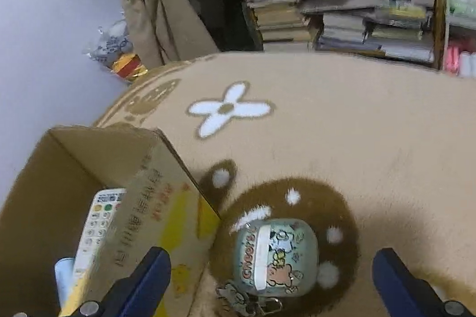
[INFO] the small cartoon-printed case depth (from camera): 0.171 metres
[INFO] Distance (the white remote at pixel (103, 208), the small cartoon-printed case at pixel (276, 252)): 0.159 metres
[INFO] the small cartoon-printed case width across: 0.054 metres
